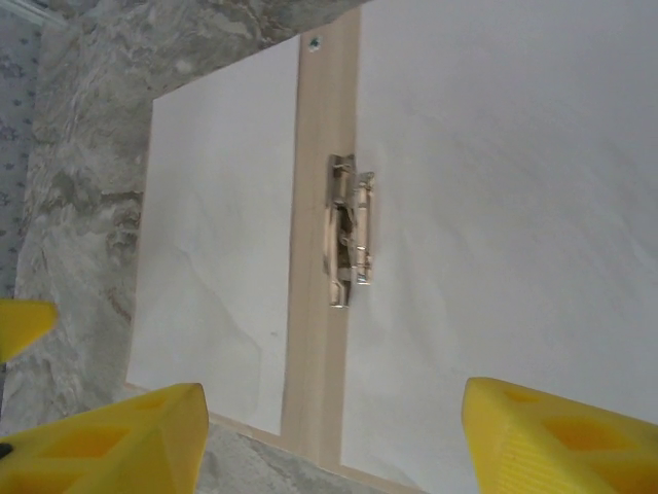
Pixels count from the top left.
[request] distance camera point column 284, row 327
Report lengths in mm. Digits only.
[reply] 289
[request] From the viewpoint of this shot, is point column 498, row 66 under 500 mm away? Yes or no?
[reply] Yes
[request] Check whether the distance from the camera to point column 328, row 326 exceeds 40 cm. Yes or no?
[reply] No
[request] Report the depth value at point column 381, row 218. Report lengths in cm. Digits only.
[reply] 25.1
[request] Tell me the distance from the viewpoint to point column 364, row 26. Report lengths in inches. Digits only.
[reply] 10.8
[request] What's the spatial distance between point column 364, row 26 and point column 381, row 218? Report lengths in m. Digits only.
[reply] 0.136
